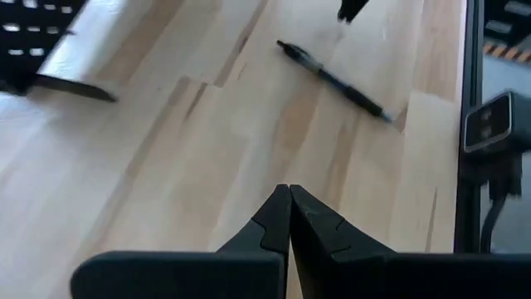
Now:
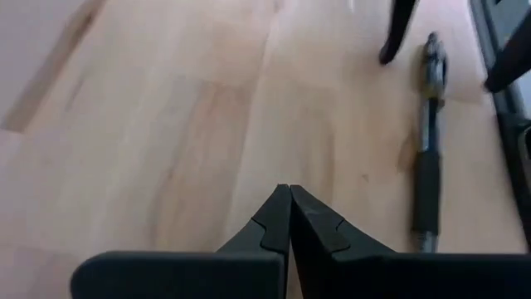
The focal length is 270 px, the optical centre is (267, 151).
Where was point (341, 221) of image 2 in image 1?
on the gripper
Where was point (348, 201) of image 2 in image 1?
[368, 138]
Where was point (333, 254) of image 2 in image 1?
on the gripper
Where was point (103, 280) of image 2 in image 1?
on the gripper
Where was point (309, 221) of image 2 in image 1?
on the gripper
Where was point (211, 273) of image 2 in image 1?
on the gripper
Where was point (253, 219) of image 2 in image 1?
on the gripper
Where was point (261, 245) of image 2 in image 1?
on the gripper
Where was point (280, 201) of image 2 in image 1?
on the gripper
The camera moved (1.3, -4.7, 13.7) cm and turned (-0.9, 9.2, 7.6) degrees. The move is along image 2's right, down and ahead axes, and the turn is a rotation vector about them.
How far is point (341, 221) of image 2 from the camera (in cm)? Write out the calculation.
Match in image 1: it moves with the camera, so can't triangulate
Estimated depth ≈ 7.3 cm
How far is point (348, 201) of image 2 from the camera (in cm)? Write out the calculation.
Match in image 1: (368, 138)
Lens distortion: small
With the camera's turn undone = (368, 138) rotated by (0.9, -9.2, -7.6) degrees = (318, 125)
Disparity in y = 125 − 201 = -76 px
Pixels from centre = 125 − 151 = -26 px
Depth = (focal length × move down − pixels from centre × move ahead) / disparity = (270 × (-4.7) − (-26) × 13.7) / (-76) = (-1269 − (-356.2)) / (-76) = -912.8 / (-76) = 12.0 cm
